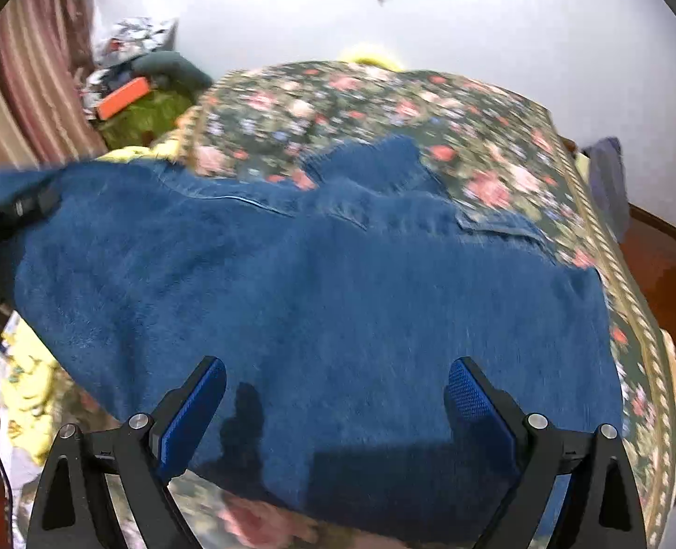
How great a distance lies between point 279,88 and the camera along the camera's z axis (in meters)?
0.457

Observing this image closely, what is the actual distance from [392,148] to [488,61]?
113.6 cm

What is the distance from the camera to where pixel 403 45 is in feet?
3.016

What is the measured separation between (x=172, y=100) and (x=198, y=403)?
66.85 inches

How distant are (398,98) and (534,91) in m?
0.988

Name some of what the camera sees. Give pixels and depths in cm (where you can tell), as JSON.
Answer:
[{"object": "large blue denim garment", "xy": [326, 292]}, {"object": "floral bedspread", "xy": [391, 106], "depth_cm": 43.9}]

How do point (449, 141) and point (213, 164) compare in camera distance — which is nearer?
point (449, 141)

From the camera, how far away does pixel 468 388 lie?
0.090 metres

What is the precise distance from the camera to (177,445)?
6.1cm

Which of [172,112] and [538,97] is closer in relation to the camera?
[538,97]

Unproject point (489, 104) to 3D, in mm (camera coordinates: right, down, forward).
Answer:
(264, -299, 388)

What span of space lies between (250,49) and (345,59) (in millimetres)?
491

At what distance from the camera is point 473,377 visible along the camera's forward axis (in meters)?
0.089

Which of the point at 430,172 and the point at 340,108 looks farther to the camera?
the point at 340,108

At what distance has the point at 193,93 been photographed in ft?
4.132

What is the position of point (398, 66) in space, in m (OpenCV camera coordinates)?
(0.267, -0.924, 1.006)

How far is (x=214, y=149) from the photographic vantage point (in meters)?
0.428

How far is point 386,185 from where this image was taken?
24.3cm
